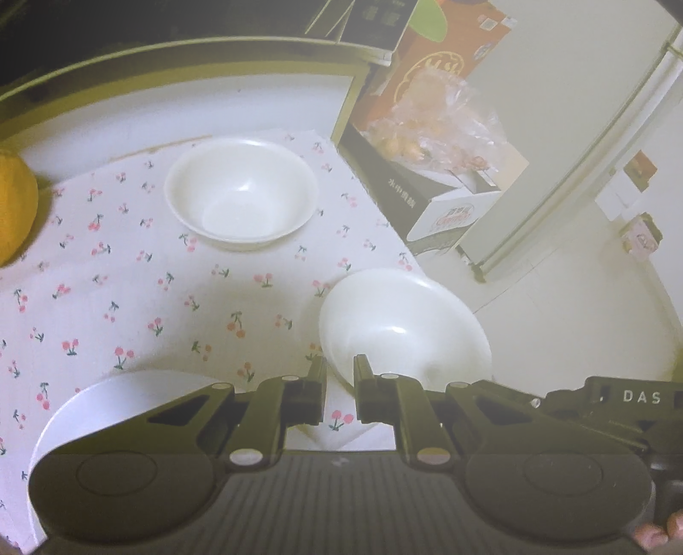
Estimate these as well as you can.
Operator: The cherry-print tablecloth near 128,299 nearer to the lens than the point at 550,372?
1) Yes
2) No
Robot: 1)
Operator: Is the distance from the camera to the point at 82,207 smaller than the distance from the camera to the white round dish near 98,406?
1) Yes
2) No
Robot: 2)
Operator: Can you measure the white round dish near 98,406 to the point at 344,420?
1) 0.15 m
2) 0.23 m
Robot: 1)
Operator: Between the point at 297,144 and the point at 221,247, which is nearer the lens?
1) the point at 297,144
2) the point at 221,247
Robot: 2)
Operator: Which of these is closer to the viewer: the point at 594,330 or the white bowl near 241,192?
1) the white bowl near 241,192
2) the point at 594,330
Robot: 1)
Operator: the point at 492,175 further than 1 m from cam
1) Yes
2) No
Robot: 2)
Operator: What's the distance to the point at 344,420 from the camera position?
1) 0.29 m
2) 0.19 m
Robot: 2)
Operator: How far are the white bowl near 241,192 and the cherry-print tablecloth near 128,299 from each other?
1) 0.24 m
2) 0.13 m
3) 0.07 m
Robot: 2)
